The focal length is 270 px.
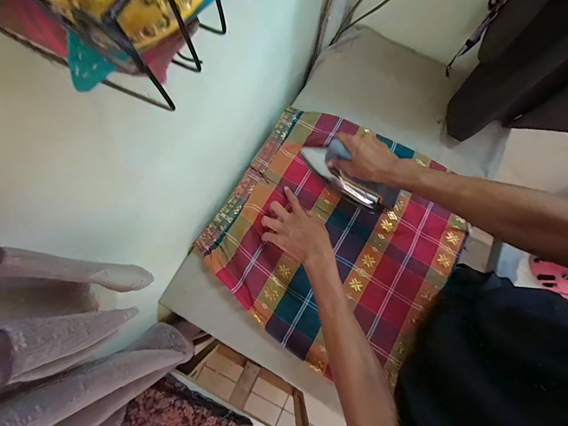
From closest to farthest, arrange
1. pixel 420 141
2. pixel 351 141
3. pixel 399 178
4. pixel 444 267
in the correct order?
pixel 399 178
pixel 351 141
pixel 444 267
pixel 420 141

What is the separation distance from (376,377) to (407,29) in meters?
0.719

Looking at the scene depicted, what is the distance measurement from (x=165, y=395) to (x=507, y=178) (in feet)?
3.950

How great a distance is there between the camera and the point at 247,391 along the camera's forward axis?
1107 mm

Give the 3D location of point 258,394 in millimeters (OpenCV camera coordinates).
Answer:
(-109, 784, 1184)

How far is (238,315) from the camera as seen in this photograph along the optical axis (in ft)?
1.743

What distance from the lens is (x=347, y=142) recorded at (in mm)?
496

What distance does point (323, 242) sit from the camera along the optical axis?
1.546 feet

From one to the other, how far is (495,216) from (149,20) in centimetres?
40.0

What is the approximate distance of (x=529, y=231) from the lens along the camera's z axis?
313 millimetres

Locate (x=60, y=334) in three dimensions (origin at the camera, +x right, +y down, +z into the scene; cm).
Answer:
(-17.0, 9.3, 20.9)

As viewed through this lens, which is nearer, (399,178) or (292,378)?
(399,178)

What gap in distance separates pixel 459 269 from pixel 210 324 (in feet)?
1.713

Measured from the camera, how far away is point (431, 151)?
62.7 centimetres

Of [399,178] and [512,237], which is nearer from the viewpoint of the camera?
[512,237]

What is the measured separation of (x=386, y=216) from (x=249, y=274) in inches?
12.07

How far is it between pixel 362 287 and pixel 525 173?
813 mm

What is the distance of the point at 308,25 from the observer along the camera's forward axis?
2.035 ft

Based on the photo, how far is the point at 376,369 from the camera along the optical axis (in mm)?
359

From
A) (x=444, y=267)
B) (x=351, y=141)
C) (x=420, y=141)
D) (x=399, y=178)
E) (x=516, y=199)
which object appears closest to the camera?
(x=516, y=199)

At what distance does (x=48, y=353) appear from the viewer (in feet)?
0.640

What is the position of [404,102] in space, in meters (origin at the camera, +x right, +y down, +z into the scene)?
(0.287, -0.264, 0.653)

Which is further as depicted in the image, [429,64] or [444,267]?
[429,64]
